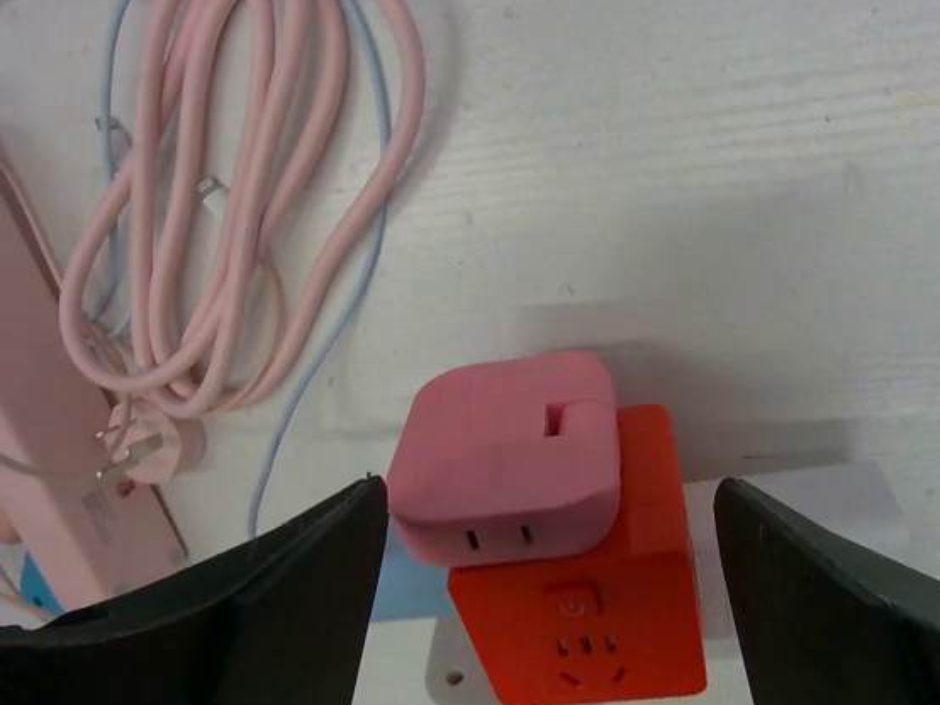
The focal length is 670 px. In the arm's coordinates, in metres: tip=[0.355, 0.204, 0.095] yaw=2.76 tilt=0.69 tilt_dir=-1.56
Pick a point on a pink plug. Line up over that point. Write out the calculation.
Pink plug: at (503, 476)
Where the gripper would land: (550, 495)
Gap right in the picture ≈ -0.013 m
Gap up in the picture ≈ 0.002 m
Picture right, in the arm's axes = (cos(yaw), sin(yaw)) = (cos(2.76), sin(2.76)) = (-0.928, 0.372)
Picture up, in the arm's axes = (-sin(yaw), cos(yaw)) = (-0.372, -0.928)
Move = gap right · picture right + gap up · picture up = -0.013 · (-0.928, 0.372) + 0.002 · (-0.372, -0.928) = (0.011, -0.007) m
Goal = tip + move = (0.355, 0.204) + (0.011, -0.007) = (0.366, 0.197) m
Distance to move = √(0.011² + (-0.007)²) = 0.013 m
Already lined up (within 0.02 m)? 0.013 < 0.02, so yes
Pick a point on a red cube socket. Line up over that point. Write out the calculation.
Red cube socket: at (594, 626)
Where the gripper would land: (550, 495)
Gap right in the picture ≈ 0.008 m
Gap up in the picture ≈ -0.036 m
Picture right, in the arm's axes = (cos(yaw), sin(yaw)) = (cos(2.76), sin(2.76)) = (-0.928, 0.372)
Picture up, in the arm's axes = (-sin(yaw), cos(yaw)) = (-0.372, -0.928)
Move = gap right · picture right + gap up · picture up = 0.008 · (-0.928, 0.372) + (-0.036) · (-0.372, -0.928) = (0.006, 0.036) m
Goal = tip + move = (0.355, 0.204) + (0.006, 0.036) = (0.361, 0.240) m
Distance to move = √(0.006² + 0.036²) = 0.036 m
Already lined up (within 0.02 m)? 0.036 ≥ 0.02, so no
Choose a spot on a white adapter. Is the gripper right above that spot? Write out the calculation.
White adapter: at (458, 685)
Where the gripper would land: (550, 495)
Gap right in the picture ≈ -0.038 m
Gap up in the picture ≈ -0.075 m
Picture right, in the arm's axes = (cos(yaw), sin(yaw)) = (cos(2.76), sin(2.76)) = (-0.928, 0.372)
Picture up, in the arm's axes = (-sin(yaw), cos(yaw)) = (-0.372, -0.928)
Move = gap right · picture right + gap up · picture up = -0.038 · (-0.928, 0.372) + (-0.075) · (-0.372, -0.928) = (0.063, 0.055) m
Goal = tip + move = (0.355, 0.204) + (0.063, 0.055) = (0.418, 0.259) m
Distance to move = √(0.063² + 0.055²) = 0.084 m
Lined up (within 0.02 m)? 0.084 ≥ 0.02, so no
